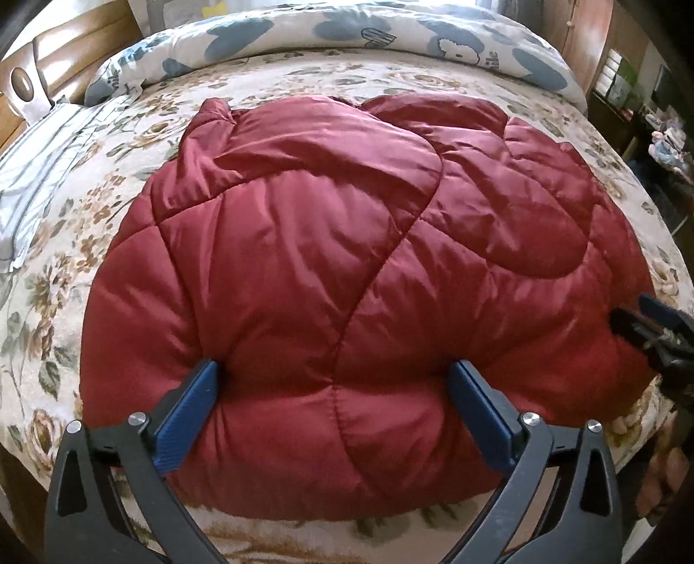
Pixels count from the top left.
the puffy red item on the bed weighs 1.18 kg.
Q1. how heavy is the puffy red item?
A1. 1.18 kg

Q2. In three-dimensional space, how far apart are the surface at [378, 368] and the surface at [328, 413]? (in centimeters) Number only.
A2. 2.6

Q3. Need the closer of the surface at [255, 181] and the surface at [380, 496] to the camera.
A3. surface at [380, 496]

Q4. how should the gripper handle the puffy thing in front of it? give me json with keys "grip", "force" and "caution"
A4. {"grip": "pinch a thick fold of the padding between both jaws", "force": "gentle but firm", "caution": "lift slowly so the smooth fabric doesn't slip or snag"}

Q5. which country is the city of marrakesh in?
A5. marrakesh is in morocco.

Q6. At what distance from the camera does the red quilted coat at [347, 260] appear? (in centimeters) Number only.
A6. 10.7

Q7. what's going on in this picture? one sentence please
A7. a gripper with blue pads is pressing into a puffy quilted red item that's lying on a bed with floral bedding.

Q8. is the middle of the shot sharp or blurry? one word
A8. sharp

